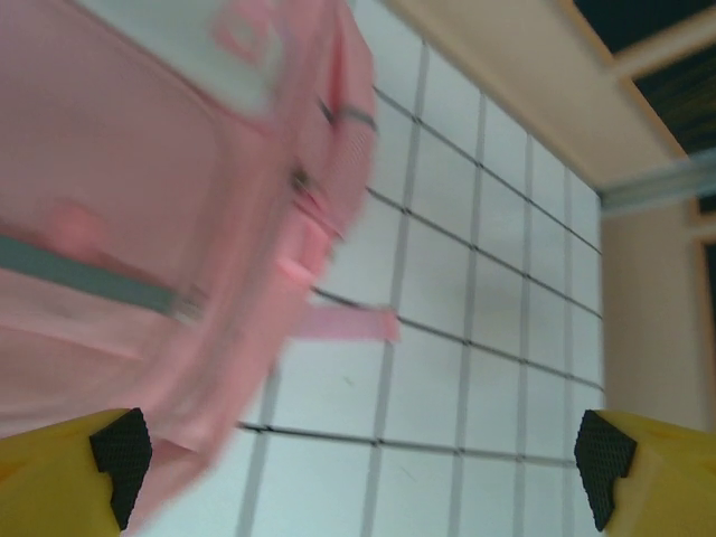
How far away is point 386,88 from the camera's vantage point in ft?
1.368

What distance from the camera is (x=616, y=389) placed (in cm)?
63.1

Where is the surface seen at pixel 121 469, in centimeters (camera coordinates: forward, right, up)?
(8.5, -4.5, -3.8)

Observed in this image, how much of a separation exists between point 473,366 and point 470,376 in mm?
11

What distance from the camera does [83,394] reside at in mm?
220

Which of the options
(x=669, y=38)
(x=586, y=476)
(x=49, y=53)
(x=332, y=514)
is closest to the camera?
(x=586, y=476)

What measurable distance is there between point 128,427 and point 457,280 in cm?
38.0

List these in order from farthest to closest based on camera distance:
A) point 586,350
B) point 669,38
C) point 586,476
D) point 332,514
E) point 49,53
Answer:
1. point 586,350
2. point 669,38
3. point 332,514
4. point 49,53
5. point 586,476

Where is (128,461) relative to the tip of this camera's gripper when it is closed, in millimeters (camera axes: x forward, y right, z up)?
(-7, -47, -4)

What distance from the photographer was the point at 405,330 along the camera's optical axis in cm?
38.2

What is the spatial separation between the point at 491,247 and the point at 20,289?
41.5 centimetres

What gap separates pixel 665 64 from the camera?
0.500 meters

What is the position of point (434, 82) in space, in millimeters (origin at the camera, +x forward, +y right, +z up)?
(467, 83, 200)

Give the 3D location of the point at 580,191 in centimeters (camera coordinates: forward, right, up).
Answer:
(65.1, 33.2, 11.7)

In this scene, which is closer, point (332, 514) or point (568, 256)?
point (332, 514)

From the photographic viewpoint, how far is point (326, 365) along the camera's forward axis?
326 mm

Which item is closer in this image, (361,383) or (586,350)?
(361,383)

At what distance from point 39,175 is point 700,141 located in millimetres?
764

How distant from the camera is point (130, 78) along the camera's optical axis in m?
0.263

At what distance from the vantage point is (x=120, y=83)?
0.258 metres

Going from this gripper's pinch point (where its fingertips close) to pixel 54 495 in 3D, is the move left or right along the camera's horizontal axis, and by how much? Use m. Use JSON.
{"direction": "left", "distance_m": 0.047}

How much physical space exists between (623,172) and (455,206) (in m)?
0.412

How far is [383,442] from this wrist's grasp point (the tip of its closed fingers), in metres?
0.273

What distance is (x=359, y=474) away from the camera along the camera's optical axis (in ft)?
1.073

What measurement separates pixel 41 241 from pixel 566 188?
621mm

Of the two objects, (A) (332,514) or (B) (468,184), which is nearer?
(A) (332,514)

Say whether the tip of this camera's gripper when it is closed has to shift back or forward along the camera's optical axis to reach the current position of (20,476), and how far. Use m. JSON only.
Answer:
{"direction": "back", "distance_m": 0.029}
